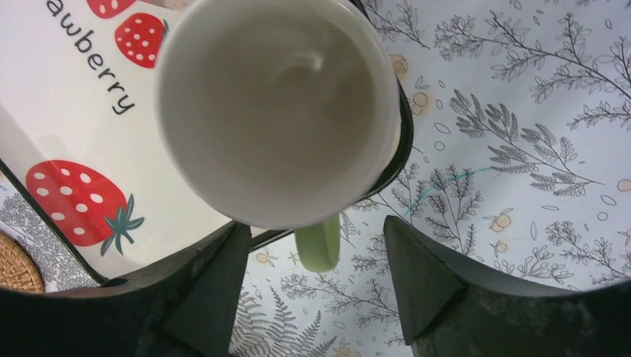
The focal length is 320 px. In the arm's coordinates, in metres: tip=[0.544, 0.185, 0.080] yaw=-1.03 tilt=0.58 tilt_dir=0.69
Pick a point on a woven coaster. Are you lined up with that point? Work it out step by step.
Woven coaster: at (20, 278)
Going straight down, the gripper lands at: (316, 221)
Gap right in the picture ≈ -0.264 m
Gap up in the picture ≈ -0.096 m
Picture right, in the arm's axes = (cos(yaw), sin(yaw)) = (cos(-1.03), sin(-1.03)) = (0.515, -0.857)
Picture up, in the arm's axes = (-sin(yaw), cos(yaw)) = (0.857, 0.515)
Move = gap right × picture right + gap up × picture up = -0.264 × (0.515, -0.857) + (-0.096) × (0.857, 0.515) = (-0.218, 0.177) m
Goal = tip + move = (0.544, 0.185) + (-0.218, 0.177) = (0.326, 0.362) m
Distance to move = √((-0.218)² + 0.177²) = 0.281 m
Lined up (within 0.02 m)? 0.281 ≥ 0.02, so no
